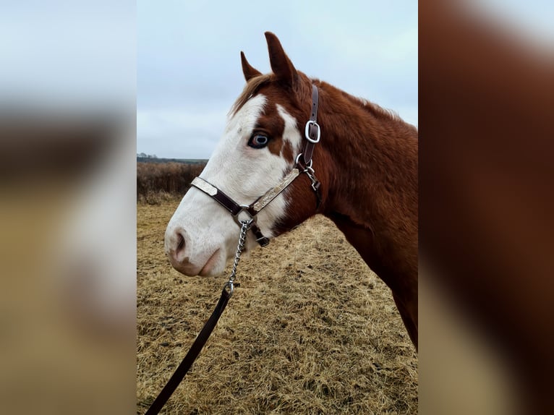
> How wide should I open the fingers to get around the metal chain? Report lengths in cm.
1.3 centimeters.
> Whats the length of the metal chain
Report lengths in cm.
20.0 centimeters.
